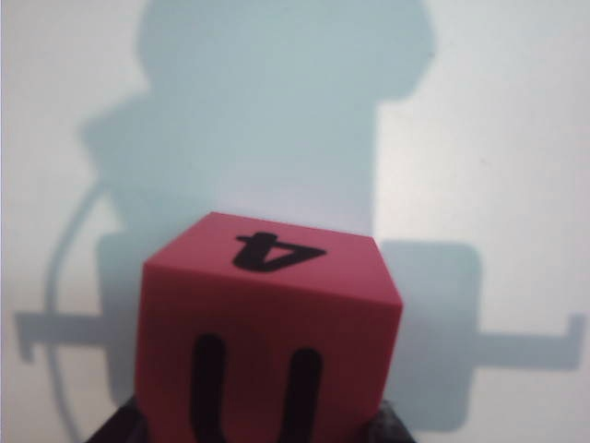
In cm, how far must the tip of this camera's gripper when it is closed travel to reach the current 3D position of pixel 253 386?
1.1

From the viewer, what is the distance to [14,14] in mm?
128

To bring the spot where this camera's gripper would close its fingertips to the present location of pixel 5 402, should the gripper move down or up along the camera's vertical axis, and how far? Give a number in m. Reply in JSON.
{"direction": "down", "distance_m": 0.030}

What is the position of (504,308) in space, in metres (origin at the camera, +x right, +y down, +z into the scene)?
(0.065, 0.028, 0.134)

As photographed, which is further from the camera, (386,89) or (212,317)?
(386,89)

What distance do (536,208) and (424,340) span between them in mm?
54

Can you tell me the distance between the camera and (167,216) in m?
0.14

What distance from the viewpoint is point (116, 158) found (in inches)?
5.27

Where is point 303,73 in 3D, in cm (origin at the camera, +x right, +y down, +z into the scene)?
(0.1, -4.4, 12.5)

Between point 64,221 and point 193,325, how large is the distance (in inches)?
3.20

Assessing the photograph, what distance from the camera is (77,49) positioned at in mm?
129

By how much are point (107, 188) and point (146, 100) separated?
0.03 m

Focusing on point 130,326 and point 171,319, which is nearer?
point 171,319

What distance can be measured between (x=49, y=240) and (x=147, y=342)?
7.9 cm

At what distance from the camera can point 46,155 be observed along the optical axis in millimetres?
135

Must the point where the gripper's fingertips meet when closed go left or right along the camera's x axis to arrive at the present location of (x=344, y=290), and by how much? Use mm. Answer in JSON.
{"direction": "right", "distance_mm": 18}

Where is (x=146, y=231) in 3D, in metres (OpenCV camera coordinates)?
(-0.050, 0.004, 0.137)

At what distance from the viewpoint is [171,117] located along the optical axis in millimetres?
130

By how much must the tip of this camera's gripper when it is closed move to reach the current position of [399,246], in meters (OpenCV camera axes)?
(0.040, -0.029, 0.037)

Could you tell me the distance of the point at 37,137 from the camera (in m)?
0.13

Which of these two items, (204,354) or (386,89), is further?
(386,89)

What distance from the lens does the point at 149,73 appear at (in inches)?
5.06

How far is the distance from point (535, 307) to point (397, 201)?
55 millimetres

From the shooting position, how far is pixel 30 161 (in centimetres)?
13.6

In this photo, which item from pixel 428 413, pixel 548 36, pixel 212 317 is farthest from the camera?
pixel 428 413

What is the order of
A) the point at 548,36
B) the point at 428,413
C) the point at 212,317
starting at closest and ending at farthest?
the point at 212,317, the point at 548,36, the point at 428,413
